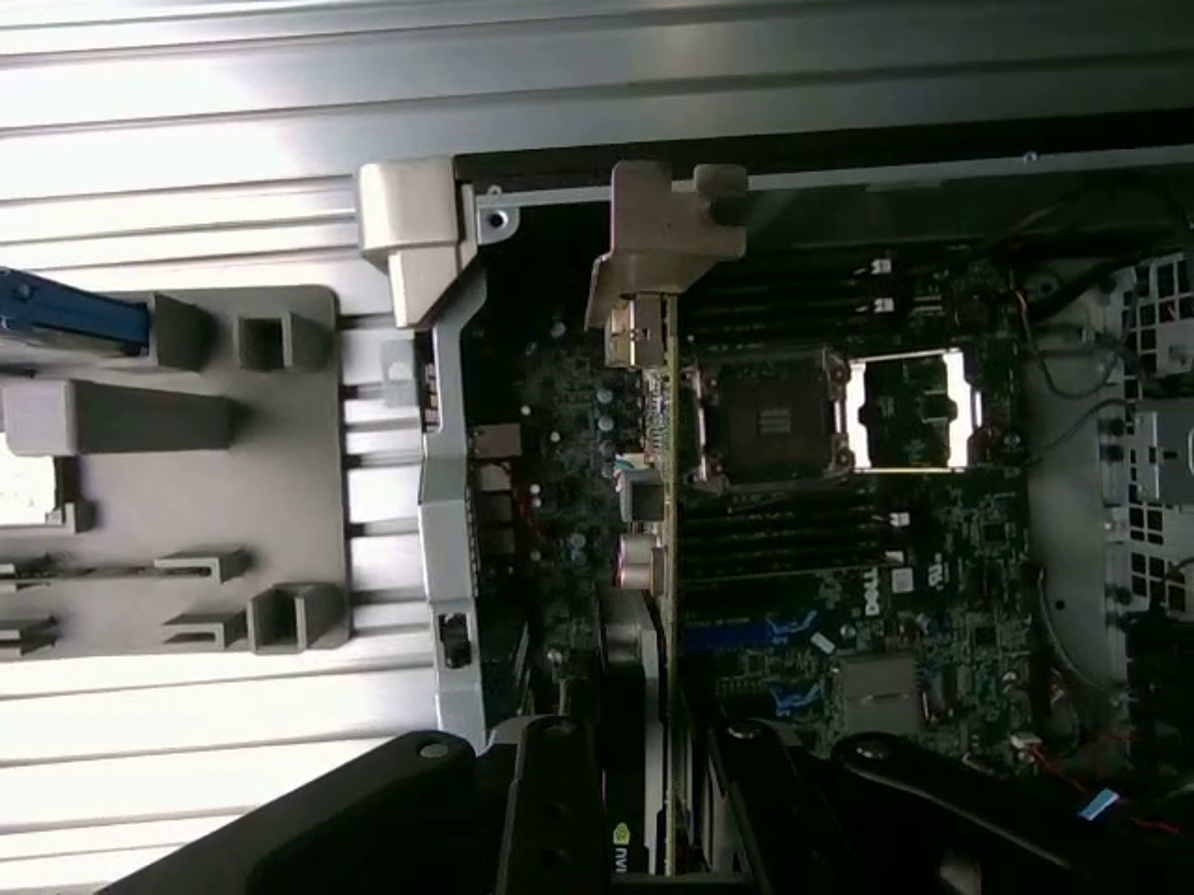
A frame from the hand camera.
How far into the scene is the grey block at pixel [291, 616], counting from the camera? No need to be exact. The grey block at pixel [291, 616] sits about 41 cm away.
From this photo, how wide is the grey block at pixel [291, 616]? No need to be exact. Probably around 6 cm.
